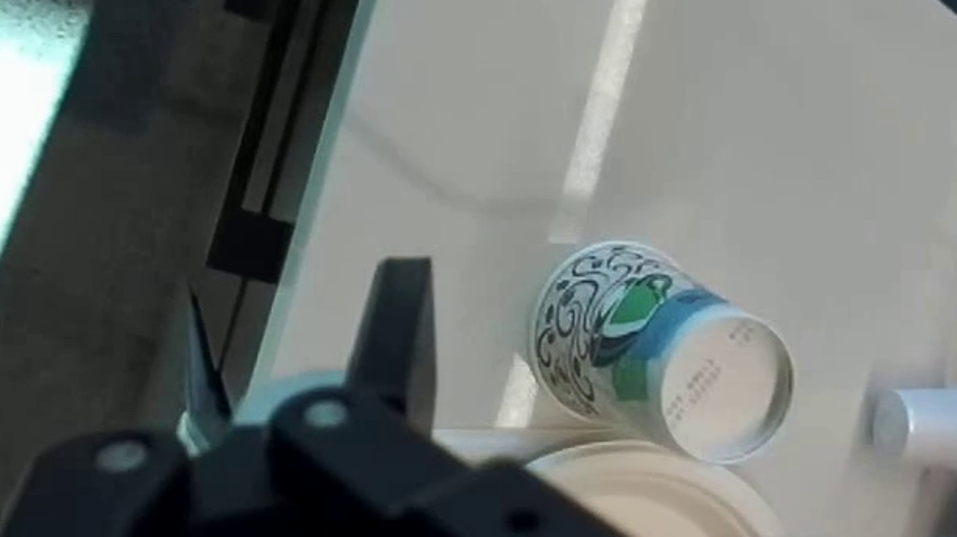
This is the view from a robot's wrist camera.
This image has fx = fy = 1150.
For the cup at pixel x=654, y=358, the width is 0.068 meters.
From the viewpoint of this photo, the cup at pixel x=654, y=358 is 0.440 meters away.
